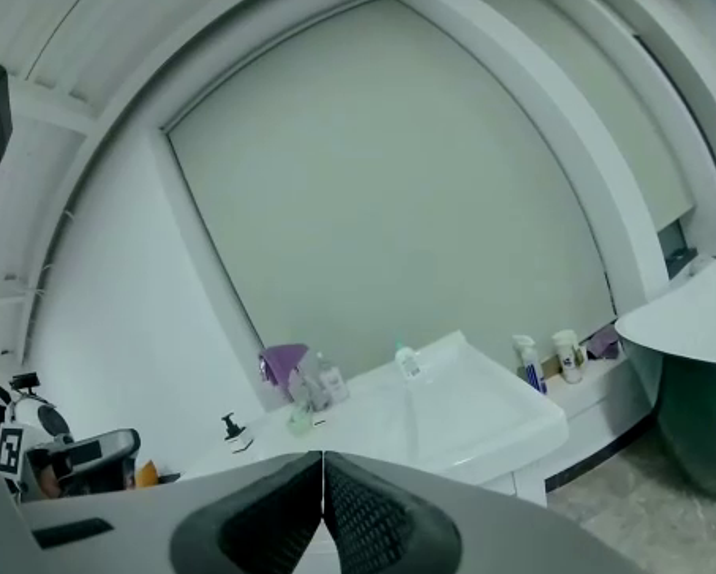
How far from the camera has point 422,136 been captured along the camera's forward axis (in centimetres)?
90.4

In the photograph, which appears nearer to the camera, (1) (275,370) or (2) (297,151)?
(1) (275,370)

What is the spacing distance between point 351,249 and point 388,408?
1.964 feet

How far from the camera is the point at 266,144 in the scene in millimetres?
989

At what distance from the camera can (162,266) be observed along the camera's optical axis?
0.885 m

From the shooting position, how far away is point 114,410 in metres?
0.996

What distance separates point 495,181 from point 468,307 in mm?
503

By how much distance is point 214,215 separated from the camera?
3.375ft

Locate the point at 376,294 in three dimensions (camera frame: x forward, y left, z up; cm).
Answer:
(93.1, -7.4, -2.9)

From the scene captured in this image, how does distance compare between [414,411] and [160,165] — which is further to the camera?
[160,165]

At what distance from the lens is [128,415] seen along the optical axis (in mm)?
965

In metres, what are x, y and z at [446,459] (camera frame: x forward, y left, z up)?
(0.258, -0.125, -0.221)

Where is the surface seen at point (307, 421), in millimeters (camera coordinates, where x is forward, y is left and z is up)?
(648, 152, -414)

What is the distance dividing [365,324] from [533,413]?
707mm

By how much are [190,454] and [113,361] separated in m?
0.782

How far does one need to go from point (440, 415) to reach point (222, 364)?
83.4cm

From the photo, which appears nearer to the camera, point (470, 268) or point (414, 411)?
point (414, 411)

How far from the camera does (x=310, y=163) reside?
0.962m

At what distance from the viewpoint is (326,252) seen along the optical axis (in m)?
0.955

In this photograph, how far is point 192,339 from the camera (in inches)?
33.76

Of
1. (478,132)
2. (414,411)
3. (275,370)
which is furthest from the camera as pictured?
(478,132)

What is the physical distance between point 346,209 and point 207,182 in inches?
28.69

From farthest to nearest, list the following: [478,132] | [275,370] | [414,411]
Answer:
[478,132], [275,370], [414,411]
